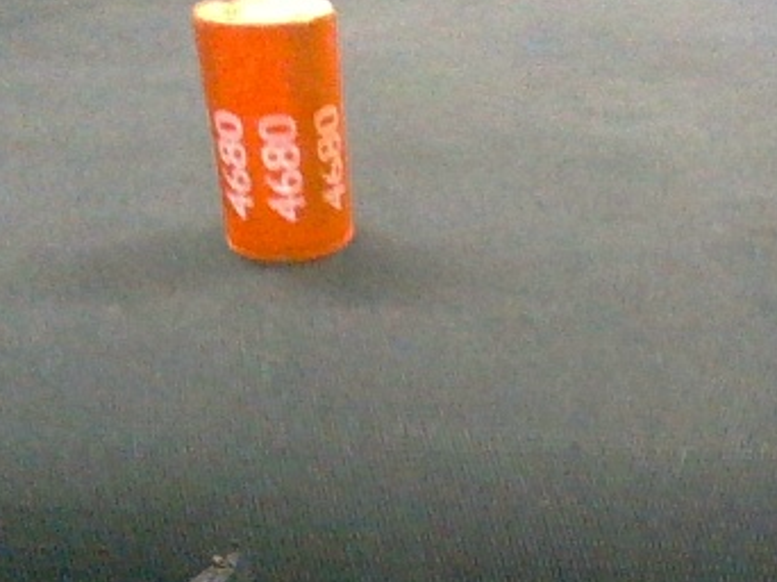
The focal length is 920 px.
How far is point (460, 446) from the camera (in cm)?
23.6
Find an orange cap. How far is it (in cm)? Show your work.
Position in the image: (266, 44)
Edges: (213, 134), (344, 119)
Size in pixels = √((344 − 213)² + (134 − 119)²) = 132 px
True size ≈ 4.3 cm
Distance = focal length × true size ÷ size in pixels = 920 × 4.3 ÷ 132 = 30.0 cm
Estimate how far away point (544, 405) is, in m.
0.247
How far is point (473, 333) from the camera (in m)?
0.280
